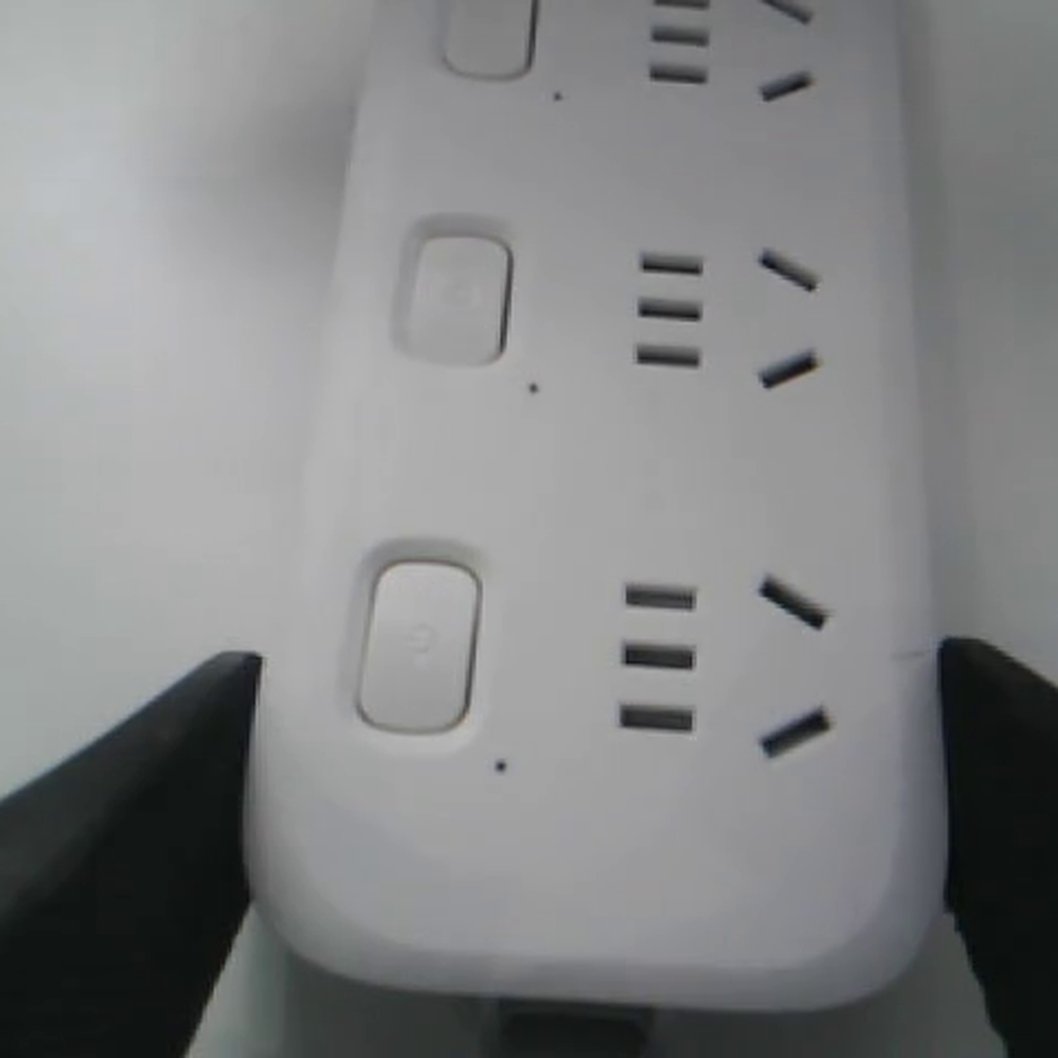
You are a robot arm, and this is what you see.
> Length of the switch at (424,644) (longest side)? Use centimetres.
Physically, the switch at (424,644) is about 1.7 cm in length.
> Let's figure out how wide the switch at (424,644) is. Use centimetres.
The span of the switch at (424,644) from edge to edge is 1.1 cm.
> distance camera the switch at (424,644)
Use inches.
From the viewpoint of this photo, the switch at (424,644) is 4.2 in away.
